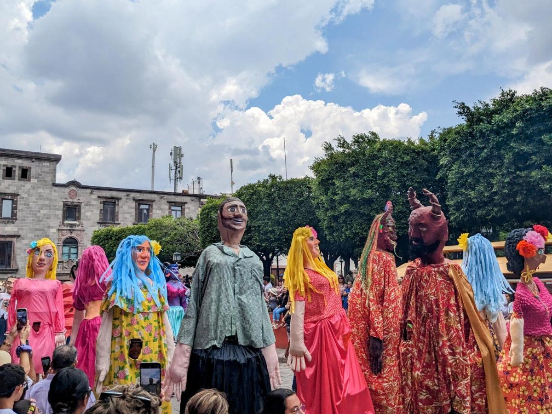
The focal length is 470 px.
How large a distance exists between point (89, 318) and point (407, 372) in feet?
11.3

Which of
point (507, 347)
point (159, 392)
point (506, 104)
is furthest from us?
point (506, 104)

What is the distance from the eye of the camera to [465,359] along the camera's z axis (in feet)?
11.9

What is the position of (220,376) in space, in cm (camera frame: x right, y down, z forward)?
(-38, 117, 322)

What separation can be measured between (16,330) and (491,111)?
1832 cm

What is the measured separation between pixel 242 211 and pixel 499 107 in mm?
17552

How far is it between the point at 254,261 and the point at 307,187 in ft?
80.0

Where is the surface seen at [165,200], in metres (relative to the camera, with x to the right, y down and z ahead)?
(-10.18, -0.57, 42.91)

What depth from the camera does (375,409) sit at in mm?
4418

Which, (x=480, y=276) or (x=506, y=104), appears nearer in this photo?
(x=480, y=276)

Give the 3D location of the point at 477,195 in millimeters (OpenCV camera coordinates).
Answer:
(7930, -443, 18328)

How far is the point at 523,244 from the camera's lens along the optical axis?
14.2 ft

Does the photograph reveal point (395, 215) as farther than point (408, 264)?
Yes

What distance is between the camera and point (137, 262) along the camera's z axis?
4648 millimetres

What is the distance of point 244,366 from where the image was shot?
328 centimetres

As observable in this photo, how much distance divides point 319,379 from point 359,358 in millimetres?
488

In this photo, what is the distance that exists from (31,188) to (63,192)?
91.8 inches

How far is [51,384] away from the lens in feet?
10.1

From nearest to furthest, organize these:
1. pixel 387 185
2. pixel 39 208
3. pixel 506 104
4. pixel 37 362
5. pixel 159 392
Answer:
pixel 159 392 → pixel 37 362 → pixel 506 104 → pixel 387 185 → pixel 39 208

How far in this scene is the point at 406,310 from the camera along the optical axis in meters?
4.03

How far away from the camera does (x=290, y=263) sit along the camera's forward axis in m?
5.01

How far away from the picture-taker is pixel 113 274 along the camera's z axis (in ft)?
14.7

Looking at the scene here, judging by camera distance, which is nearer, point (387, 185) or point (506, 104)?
point (506, 104)
